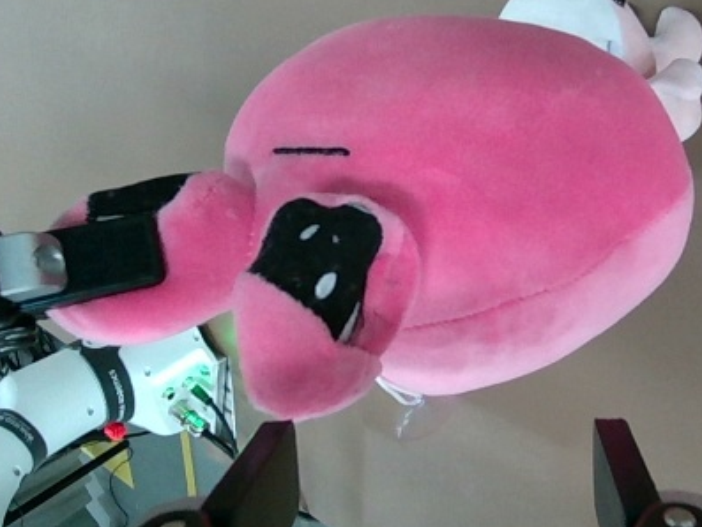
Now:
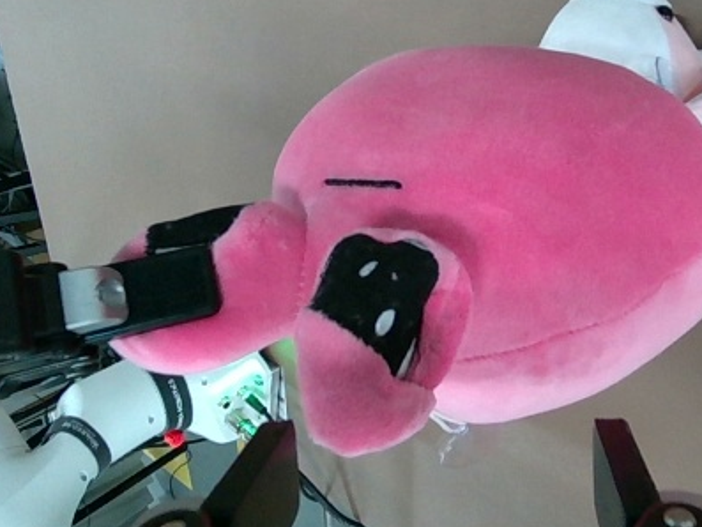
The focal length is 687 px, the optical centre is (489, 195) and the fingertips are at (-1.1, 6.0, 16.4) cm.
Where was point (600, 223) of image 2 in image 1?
[550, 189]
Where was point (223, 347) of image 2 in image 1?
[167, 317]
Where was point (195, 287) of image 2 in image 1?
[139, 255]
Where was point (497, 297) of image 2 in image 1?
[445, 264]
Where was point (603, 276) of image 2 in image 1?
[553, 242]
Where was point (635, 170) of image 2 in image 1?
[586, 136]
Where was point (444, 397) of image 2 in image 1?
[393, 365]
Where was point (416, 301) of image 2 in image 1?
[358, 265]
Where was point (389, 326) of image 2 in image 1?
[330, 289]
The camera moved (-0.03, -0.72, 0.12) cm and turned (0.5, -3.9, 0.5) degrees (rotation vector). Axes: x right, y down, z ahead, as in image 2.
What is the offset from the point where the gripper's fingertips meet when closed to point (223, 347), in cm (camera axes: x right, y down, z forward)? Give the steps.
In image 1: (167, 317)
Lens distortion: small
Corrected for the turn = (167, 317) rotated by (-0.5, 3.9, -0.5) degrees = (223, 322)
Parallax in y = 322 - 347 = -25 px
Pixels from centre = 322 - 195 = 127 px
Depth = (focal length × move down - pixels from centre × move ahead) / parallax = (687 × (-0.72) - 127 × 0.12) / (-25) = (-494.64 - 15.24) / (-25) = -509.88 / (-25) = 20.4 cm
Right of the camera = (x - centre x) × depth / focal length = (223 - 489) × 20.4 / 687 = -7.9 cm
Down from the camera = (y - centre y) × depth / focal length = (347 - 195) × 20.4 / 687 = 4.5 cm
From the fingertips = (right, down, depth) - fingertips = (-7.9, 4.5, 20.4) - (-1.1, 6.0, 16.4) = (-6.8, -1.5, 4.0) cm
Between the fingers? no
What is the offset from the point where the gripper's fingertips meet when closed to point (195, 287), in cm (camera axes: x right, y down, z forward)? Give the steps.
In image 1: (139, 255)
Lens distortion: small
Corrected for the turn = (139, 255) rotated by (-0.5, 3.9, -0.5) degrees = (196, 262)
Parallax in y = 262 - 287 = -25 px
Pixels from centre = 262 - 195 = 67 px
Depth = (focal length × move down - pixels from centre × move ahead) / parallax = (687 × (-0.72) - 67 × 0.12) / (-25) = (-494.64 - 8.04) / (-25) = -502.68 / (-25) = 20.1 cm
Right of the camera = (x - centre x) × depth / focal length = (195 - 489) × 20.1 / 687 = -8.6 cm
Down from the camera = (y - centre y) × depth / focal length = (287 - 195) × 20.1 / 687 = 2.7 cm
From the fingertips = (right, down, depth) - fingertips = (-8.6, 2.7, 20.1) - (-1.1, 6.0, 16.4) = (-7.5, -3.3, 3.7) cm
Between the fingers? no
